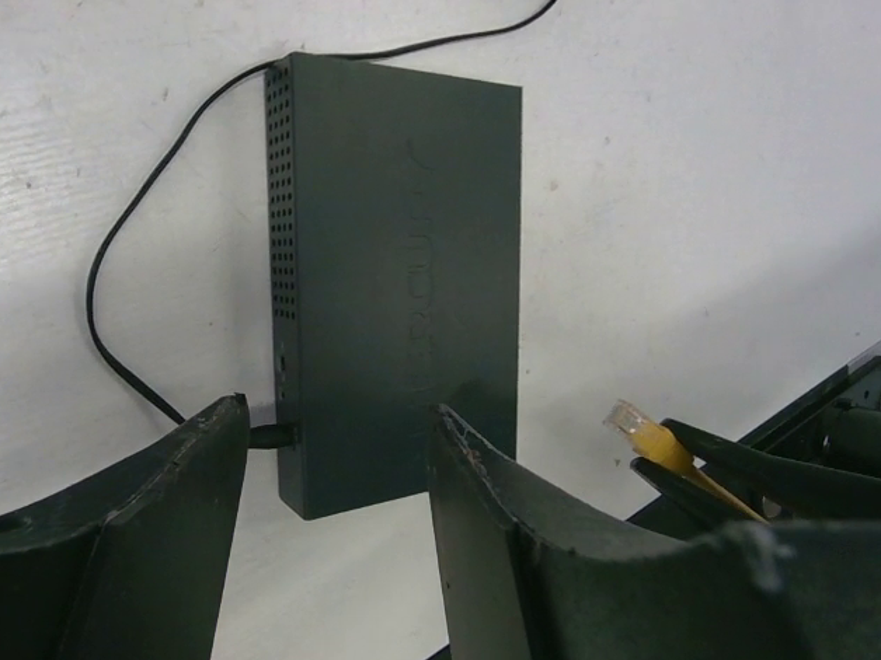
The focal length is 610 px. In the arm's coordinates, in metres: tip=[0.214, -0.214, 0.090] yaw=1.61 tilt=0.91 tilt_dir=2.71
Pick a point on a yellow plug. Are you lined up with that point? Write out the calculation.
Yellow plug: pixel (653, 440)
Spot straight below the gripper: (228, 369)
Error right in the picture ~ 0.133 m
Error up in the picture ~ -0.025 m
Picture right, in the arm's axes = (cos(yaw), sin(yaw)) = (cos(1.61), sin(1.61)) = (-0.039, 0.999)
Picture up, in the arm's axes = (-sin(yaw), cos(yaw)) = (-0.999, -0.039)
Move = error right * picture right + error up * picture up = 0.133 * (-0.039, 0.999) + (-0.025) * (-0.999, -0.039) = (0.020, 0.134) m
New position = tip + move = (0.214, -0.214) + (0.020, 0.134) = (0.234, -0.080) m
Length of the move = sqrt(0.020**2 + 0.134**2) = 0.135 m
Lined up (within 0.02 m)? 0.135 >= 0.02, so no
